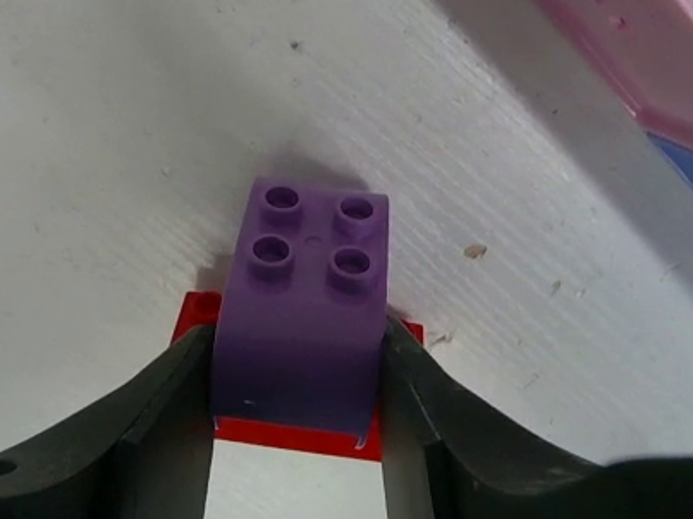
Measured from the camera, the point at [638, 229] is 180 mm away.
The distance between the camera and the point at [262, 409] comes out to 132 mm.
A straight line from the point at [83, 107] to the point at [262, 409] would be 92 mm long.
Relative to the camera, the point at [585, 368] sits at a depth of 194 mm.
The distance of the point at [98, 323] from the point at [300, 116] is about 82 mm.
The additional distance from the camera to the point at [98, 323], beyond the point at [298, 375], is 61 mm.
The point at [300, 116] appears at a camera distance of 170 mm.
